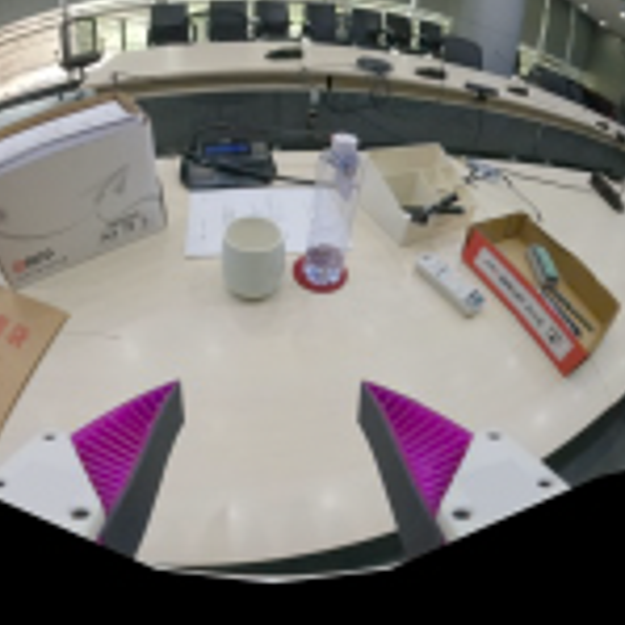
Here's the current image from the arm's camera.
Figure out the depth difference between the spot at pixel (85, 18) and the closer small white carton seen at (446, 278)
Answer in a sentence.
The spot at pixel (85, 18) is farther from the camera than the small white carton seen at (446, 278) by 204.3 cm.
Is the spot at pixel (568, 102) farther from the camera than the small round dish seen at (304, 278), or is it the other way around? Answer in a sentence.
Between the spot at pixel (568, 102) and the small round dish seen at (304, 278), the object deeper in the scene is the spot at pixel (568, 102).
How much greater is the camera distance to the large white cardboard box seen at (69, 190) than to the spot at pixel (253, 488)? Answer in a sentence.
Subtracting the depth of the spot at pixel (253, 488) from that of the large white cardboard box seen at (69, 190) gives 6.8 cm.
So which is further, the white cup seen at (253, 257) or the spot at pixel (253, 98)? Answer in a sentence.
Comparing the spot at pixel (253, 98) and the white cup seen at (253, 257), the more distant object is the spot at pixel (253, 98).
How far from the camera would you say the spot at pixel (572, 362) is? Answer in a sentence.
In camera coordinates, the spot at pixel (572, 362) has a depth of 49.7 cm.
Would you say the spot at pixel (543, 39) is behind the spot at pixel (148, 320), depth-wise, from the camera's view? Return a boolean.
true
Distance from the white cup seen at (253, 257) to the small white carton seen at (446, 278)? Reply in plain English.
Straight-line distance, the small white carton seen at (446, 278) to the white cup seen at (253, 257): 33.3 cm.
